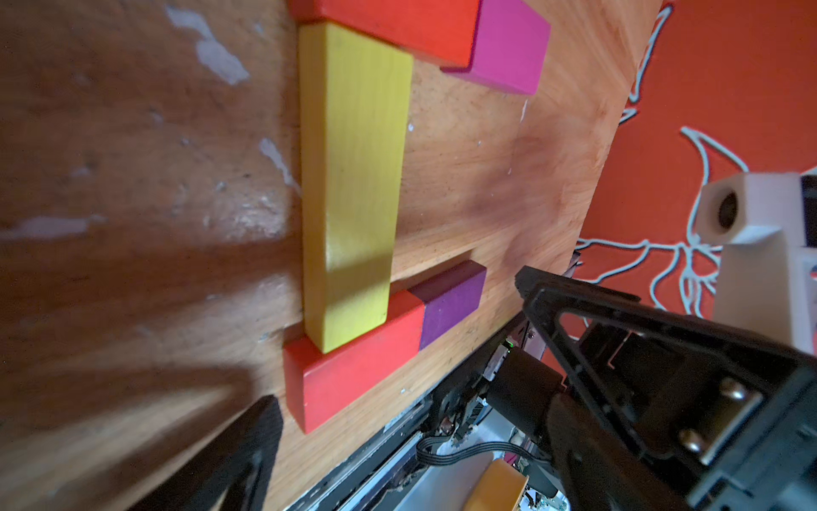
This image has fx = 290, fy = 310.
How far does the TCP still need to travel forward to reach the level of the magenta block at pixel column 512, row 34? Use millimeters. About 71 millimeters along the axis.
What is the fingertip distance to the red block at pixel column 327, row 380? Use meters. 0.032 meters, roughly.
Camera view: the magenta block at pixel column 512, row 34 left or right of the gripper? Right, that's it.
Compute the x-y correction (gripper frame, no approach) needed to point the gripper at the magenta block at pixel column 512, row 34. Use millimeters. Move the gripper 38 millimeters right and 107 millimeters up.
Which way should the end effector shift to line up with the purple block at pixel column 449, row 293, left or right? Right, no doubt.
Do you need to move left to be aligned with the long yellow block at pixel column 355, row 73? Yes
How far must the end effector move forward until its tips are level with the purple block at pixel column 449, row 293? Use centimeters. About 6.0 centimeters.
